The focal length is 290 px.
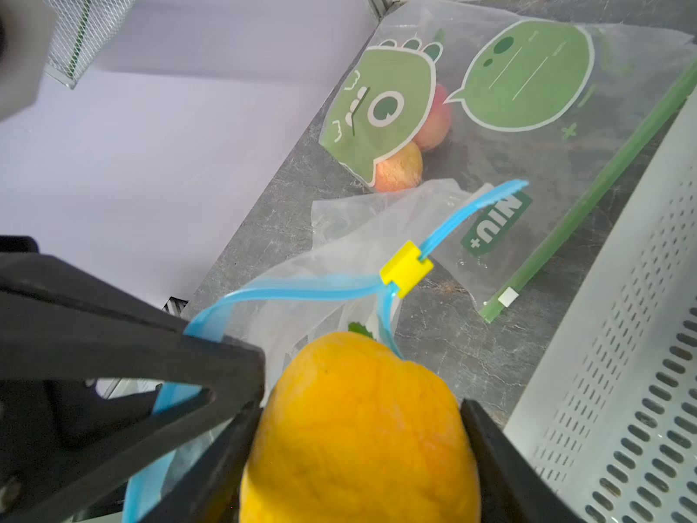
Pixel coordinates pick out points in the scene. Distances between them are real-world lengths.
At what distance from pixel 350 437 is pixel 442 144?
29.1 centimetres

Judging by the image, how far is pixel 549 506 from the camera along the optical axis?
5.8 centimetres

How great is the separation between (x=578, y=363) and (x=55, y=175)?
649mm

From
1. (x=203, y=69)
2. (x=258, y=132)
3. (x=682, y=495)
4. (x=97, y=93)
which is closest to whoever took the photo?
(x=682, y=495)

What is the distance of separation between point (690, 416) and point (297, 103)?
0.65 meters

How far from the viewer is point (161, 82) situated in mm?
463

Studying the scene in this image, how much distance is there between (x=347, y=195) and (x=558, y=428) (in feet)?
1.15

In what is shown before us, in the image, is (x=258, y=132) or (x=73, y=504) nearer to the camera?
(x=73, y=504)

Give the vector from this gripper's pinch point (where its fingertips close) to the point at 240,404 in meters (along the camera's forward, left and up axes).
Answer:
(0.003, 0.039, 0.004)

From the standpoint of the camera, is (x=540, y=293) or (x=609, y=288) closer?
(x=609, y=288)

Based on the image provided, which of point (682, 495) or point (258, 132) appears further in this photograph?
point (258, 132)

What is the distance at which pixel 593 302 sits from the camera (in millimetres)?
150

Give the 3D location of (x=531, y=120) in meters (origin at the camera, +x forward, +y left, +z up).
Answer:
(0.258, -0.166, 0.119)

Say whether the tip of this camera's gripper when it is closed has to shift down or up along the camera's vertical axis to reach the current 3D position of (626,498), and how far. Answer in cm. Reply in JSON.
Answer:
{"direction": "down", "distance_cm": 9.3}

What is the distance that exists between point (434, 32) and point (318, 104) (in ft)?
1.07

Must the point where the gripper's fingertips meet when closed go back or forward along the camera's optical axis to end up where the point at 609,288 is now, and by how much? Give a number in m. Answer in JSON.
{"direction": "forward", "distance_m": 0.053}

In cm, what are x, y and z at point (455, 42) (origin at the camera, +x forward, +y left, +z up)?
(31.9, -11.9, 22.9)

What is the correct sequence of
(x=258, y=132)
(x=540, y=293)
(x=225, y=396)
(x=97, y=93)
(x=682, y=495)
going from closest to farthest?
(x=225, y=396)
(x=682, y=495)
(x=540, y=293)
(x=97, y=93)
(x=258, y=132)

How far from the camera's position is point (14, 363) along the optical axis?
6.4 cm

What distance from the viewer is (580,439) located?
0.619 ft

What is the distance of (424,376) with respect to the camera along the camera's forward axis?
0.09 meters

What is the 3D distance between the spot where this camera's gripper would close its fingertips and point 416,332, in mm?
220

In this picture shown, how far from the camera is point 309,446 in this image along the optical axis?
0.07 meters

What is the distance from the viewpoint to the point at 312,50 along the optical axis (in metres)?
0.56

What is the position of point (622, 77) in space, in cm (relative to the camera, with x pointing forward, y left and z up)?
(23.3, -22.8, 14.3)

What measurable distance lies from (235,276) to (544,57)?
0.51 metres

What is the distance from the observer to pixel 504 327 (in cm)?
26.0
